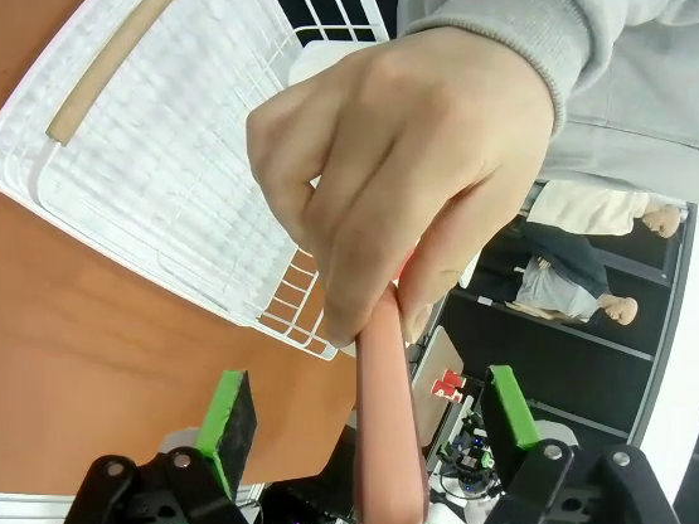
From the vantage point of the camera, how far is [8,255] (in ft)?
0.95

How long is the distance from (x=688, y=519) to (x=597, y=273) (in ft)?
12.09

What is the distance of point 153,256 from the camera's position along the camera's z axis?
42.7 centimetres

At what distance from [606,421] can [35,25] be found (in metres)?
5.03

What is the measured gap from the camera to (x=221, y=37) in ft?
1.34

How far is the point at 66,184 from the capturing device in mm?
319

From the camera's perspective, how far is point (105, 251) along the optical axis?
14.12 inches

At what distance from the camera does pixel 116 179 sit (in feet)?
1.20

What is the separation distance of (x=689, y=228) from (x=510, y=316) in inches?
91.86

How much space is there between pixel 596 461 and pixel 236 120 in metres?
0.47

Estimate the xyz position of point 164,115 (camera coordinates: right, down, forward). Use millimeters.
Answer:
(-173, -136, 387)

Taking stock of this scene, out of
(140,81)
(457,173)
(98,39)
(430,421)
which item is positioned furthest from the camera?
(430,421)

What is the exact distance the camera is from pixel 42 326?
1.092ft

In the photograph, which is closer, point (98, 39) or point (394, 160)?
point (394, 160)

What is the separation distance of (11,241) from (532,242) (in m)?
2.61

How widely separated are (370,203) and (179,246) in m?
0.35

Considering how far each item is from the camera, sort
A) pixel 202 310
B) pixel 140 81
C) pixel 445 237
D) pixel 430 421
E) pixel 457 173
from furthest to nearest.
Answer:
1. pixel 430 421
2. pixel 202 310
3. pixel 140 81
4. pixel 445 237
5. pixel 457 173

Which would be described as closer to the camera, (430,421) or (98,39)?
(98,39)

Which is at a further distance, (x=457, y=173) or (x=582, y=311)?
(x=582, y=311)

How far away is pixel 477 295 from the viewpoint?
9.221 ft

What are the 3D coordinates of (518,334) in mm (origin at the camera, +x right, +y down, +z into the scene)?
(1770, 766, 4542)

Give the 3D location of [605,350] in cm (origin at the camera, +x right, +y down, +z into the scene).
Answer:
(263.8, 92.8, 415.9)

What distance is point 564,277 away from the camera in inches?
95.95
